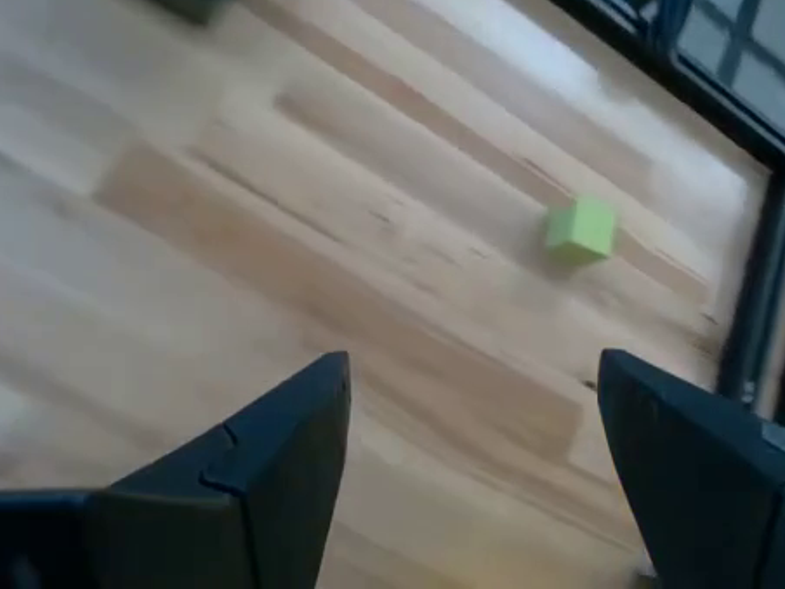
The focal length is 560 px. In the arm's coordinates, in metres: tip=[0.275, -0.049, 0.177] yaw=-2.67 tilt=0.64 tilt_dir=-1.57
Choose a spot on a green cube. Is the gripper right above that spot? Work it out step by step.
Green cube: at (582, 230)
Spot straight below the gripper: (329, 385)
Error right in the picture ~ 0.141 m
Error up in the picture ~ 0.090 m
Picture right, in the arm's axes = (cos(yaw), sin(yaw)) = (cos(-2.67), sin(-2.67)) = (-0.891, -0.454)
Picture up, in the arm's axes = (-sin(yaw), cos(yaw)) = (0.454, -0.891)
Move = error right * picture right + error up * picture up = 0.141 * (-0.891, -0.454) + 0.090 * (0.454, -0.891) = (-0.085, -0.144) m
Target = tip + move = (0.275, -0.049) + (-0.085, -0.144) = (0.190, -0.193) m
Length of the move = sqrt((-0.085)**2 + (-0.144)**2) = 0.167 m
Lined up (within 0.02 m)? 0.167 >= 0.02, so no
